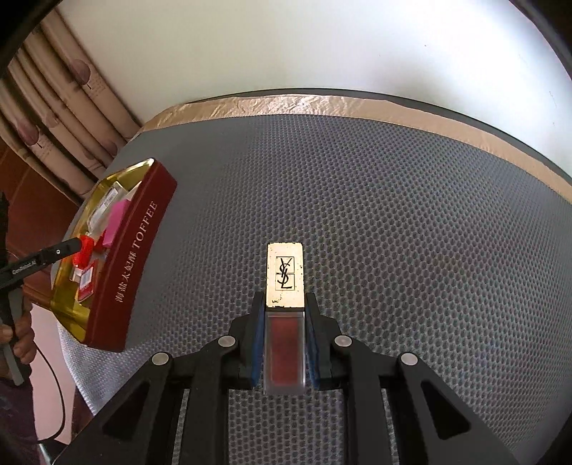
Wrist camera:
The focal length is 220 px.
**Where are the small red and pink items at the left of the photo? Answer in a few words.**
In the open tin

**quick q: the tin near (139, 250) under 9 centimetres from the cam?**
nope

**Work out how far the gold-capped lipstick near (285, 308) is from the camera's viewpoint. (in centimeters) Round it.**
10 centimetres

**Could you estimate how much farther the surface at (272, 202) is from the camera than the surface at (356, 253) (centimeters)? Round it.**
4 centimetres

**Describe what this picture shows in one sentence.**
A gripper's dark jaws are at a gold-capped lip colour tube over a dark grey textured surface, with an open tin of small items to the left and part of another gripper at the left edge.

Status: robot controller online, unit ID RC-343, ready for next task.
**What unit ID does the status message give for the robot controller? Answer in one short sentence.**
The unit ID is RC-343.

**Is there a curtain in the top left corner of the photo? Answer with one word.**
Yes

